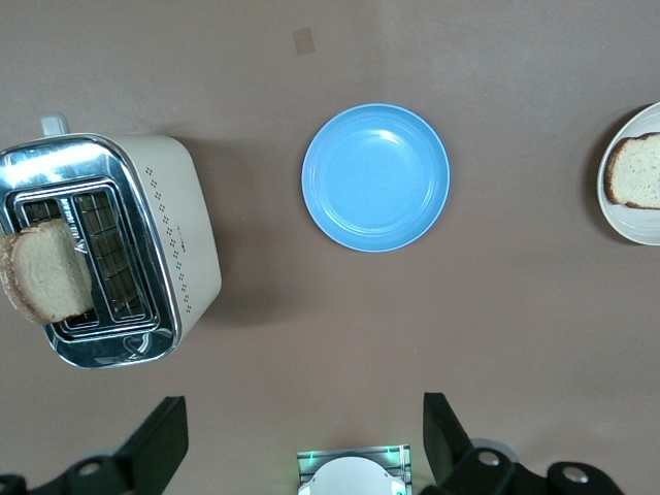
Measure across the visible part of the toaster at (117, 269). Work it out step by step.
True size: about 24.4 cm
Edge pixels: (79, 134), (144, 361)
Apparent size = sqrt((144 - 79)^2 + (361 - 134)^2) = 236 px
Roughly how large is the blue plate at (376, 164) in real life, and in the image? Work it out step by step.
True size: about 19.6 cm
Edge pixels: (375, 104), (375, 251)
Apparent size = 251 - 104 = 147 px
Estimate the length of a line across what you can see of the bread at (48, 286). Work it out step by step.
True size: about 9.7 cm
Edge pixels: (25, 228), (62, 320)
Apparent size = sqrt((62 - 25)^2 + (320 - 228)^2) = 99 px
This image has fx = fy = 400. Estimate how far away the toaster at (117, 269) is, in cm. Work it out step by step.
Depth = focal length * true size / apparent size = 400 * 24.4 / 236 = 41.4 cm
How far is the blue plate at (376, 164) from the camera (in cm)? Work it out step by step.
Depth = focal length * true size / apparent size = 400 * 19.6 / 147 = 53.3 cm
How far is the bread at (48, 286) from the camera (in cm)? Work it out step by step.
Depth = focal length * true size / apparent size = 400 * 9.7 / 99 = 39.2 cm
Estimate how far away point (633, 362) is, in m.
0.631
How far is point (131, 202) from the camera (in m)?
0.391
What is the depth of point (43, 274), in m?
0.386
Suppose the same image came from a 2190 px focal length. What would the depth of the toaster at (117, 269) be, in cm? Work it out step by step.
Depth = focal length * true size / apparent size = 2190 * 24.4 / 236 = 226.4 cm
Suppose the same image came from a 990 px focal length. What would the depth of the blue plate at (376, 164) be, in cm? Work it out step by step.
Depth = focal length * true size / apparent size = 990 * 19.6 / 147 = 132.0 cm
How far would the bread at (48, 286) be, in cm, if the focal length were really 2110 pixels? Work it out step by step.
Depth = focal length * true size / apparent size = 2110 * 9.7 / 99 = 206.7 cm
